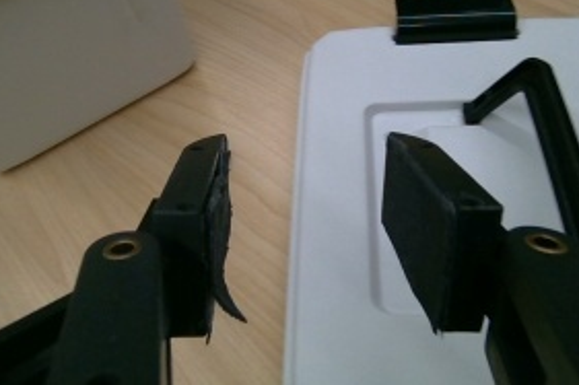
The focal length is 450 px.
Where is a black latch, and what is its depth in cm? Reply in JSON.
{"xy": [456, 15], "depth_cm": 25.6}
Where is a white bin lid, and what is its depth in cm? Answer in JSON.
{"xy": [472, 147], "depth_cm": 22.6}
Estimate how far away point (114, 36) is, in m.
0.261
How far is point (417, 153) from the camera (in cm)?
8.9
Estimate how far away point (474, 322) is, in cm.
7.4
